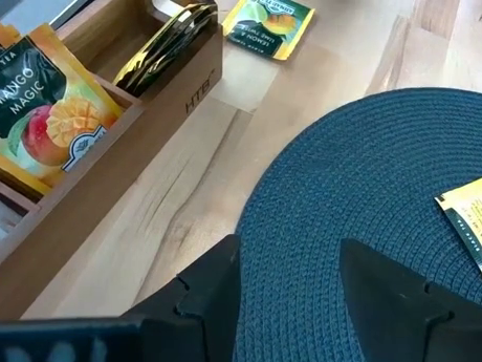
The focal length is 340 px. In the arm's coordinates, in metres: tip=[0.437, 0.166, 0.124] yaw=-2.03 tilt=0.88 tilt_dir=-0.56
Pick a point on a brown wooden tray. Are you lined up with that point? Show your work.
Brown wooden tray: at (152, 100)
Spot straight below the gripper: (262, 314)
Gap right in the picture: about -0.071 m
Gap up in the picture: about 0.107 m
Picture right, in the arm's axes = (cos(yaw), sin(yaw)) = (cos(-2.03), sin(-2.03)) = (-0.443, -0.896)
Picture up, in the arm's axes = (-sin(yaw), cos(yaw)) = (0.896, -0.443)
Move = gap right * picture right + gap up * picture up = -0.071 * (-0.443, -0.896) + 0.107 * (0.896, -0.443) = (0.127, 0.016) m
Target = tip + move = (0.437, 0.166) + (0.127, 0.016) = (0.564, 0.182) m
Length of the move = sqrt(0.127^2 + 0.016^2) = 0.128 m
Lined up (within 0.02 m)? 0.128 >= 0.02, so no
